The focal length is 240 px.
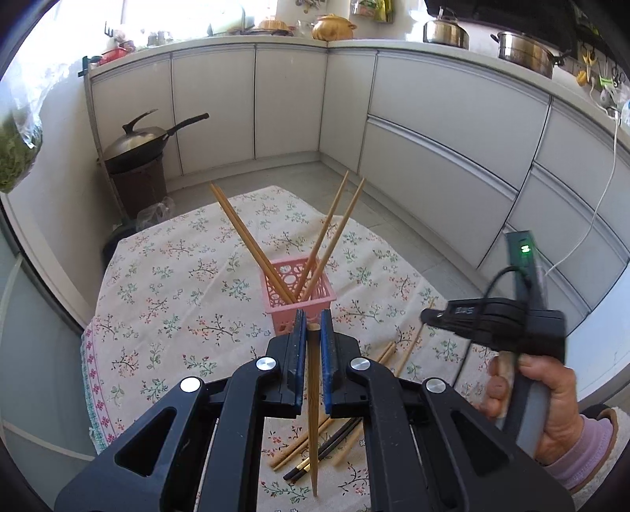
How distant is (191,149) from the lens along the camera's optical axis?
1.009m

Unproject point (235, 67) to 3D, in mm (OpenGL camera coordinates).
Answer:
(-374, 891, -834)

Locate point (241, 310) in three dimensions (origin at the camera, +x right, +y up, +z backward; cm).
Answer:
(-11.4, -8.2, -35.8)

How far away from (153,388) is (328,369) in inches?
12.35

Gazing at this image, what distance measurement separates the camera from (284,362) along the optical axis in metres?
0.084

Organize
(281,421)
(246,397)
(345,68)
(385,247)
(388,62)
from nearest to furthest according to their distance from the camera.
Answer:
(246,397) < (281,421) < (385,247) < (388,62) < (345,68)

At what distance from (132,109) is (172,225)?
31.60 inches

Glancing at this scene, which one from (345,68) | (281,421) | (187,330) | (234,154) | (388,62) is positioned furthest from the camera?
(234,154)

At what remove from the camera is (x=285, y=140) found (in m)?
1.256

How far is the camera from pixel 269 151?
1.260 m

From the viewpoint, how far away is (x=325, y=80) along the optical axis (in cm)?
109.1

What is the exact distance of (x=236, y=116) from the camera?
40.26 inches

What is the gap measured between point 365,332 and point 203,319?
9.76 inches

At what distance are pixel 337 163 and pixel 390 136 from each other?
18.74 inches

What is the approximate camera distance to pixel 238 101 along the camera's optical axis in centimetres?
97.1

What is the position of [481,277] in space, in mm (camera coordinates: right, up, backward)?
(612, -75, -737)

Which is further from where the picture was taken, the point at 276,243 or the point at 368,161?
the point at 368,161

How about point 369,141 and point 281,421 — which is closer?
point 281,421

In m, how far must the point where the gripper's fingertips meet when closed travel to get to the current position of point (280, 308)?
0.127

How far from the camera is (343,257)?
18.16 inches

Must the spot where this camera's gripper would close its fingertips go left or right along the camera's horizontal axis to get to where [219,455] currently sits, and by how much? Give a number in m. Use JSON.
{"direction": "left", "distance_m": 0.022}

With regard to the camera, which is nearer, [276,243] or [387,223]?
[276,243]

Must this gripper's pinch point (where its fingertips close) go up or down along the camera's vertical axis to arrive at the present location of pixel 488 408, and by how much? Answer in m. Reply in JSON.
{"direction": "down", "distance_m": 0.092}

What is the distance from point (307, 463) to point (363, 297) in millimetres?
270

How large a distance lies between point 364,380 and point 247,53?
1288mm

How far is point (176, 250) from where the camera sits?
42.9 cm

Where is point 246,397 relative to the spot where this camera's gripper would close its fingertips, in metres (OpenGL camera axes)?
(-0.020, -0.007, 0.069)
